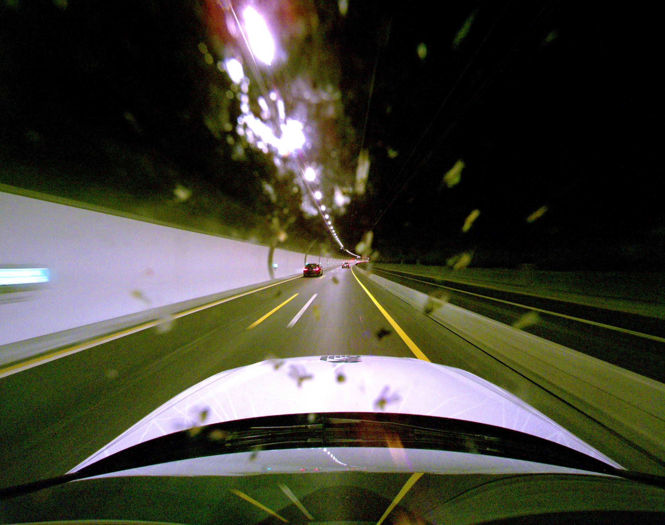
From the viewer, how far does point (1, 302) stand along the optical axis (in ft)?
16.4

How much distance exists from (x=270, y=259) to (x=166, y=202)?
49.1ft

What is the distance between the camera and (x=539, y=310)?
288 inches

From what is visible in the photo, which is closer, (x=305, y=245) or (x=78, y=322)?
(x=78, y=322)

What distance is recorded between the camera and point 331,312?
24.8 feet

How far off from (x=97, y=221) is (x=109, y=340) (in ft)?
12.3

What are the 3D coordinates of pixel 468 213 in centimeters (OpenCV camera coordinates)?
(911, -325, 1733)

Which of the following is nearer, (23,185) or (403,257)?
(23,185)

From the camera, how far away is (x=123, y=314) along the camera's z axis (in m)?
7.60

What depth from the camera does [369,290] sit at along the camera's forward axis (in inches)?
530

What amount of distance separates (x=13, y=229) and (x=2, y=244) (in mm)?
351

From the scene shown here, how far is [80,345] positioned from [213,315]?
9.83ft

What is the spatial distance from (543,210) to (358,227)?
36894 mm

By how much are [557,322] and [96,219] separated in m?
12.3

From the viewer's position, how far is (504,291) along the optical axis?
11.8 m

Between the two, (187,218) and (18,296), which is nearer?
(18,296)

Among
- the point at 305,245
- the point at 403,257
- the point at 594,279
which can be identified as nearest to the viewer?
the point at 594,279

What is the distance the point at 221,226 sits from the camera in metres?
13.3

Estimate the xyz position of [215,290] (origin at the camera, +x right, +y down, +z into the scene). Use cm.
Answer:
(-645, 153, 1321)

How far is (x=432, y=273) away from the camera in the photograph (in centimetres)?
2572

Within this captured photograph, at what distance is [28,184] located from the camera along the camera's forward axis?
205 inches

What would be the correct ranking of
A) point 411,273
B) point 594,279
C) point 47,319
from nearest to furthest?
point 47,319
point 594,279
point 411,273

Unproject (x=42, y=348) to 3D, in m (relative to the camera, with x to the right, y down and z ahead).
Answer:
(-5.53, 1.62, 4.67)
